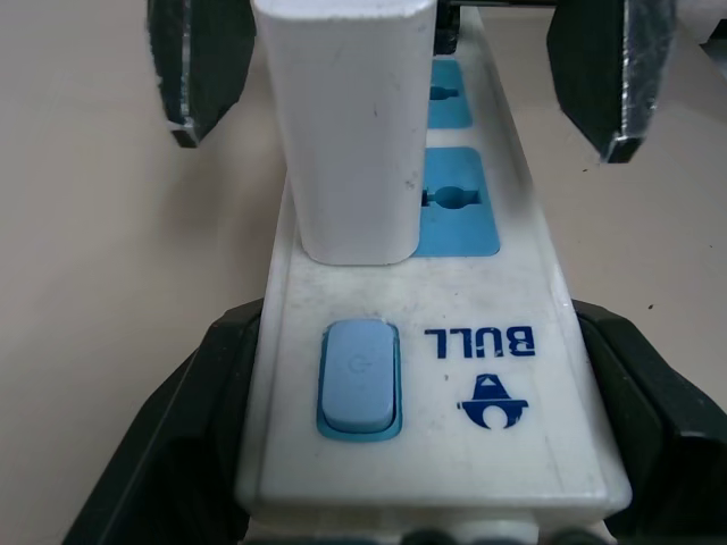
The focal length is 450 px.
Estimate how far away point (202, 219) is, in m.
0.131
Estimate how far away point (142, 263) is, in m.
0.122
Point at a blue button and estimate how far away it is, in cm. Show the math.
Location: (359, 378)
Edges: (357, 320), (357, 433)
Span in pixels = 433 - 320 = 113 px
Real span ~ 1.8 cm
Depth = focal length * real span / span in pixels = 450 * 1.8 / 113 = 7.2 cm
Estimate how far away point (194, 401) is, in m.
0.064
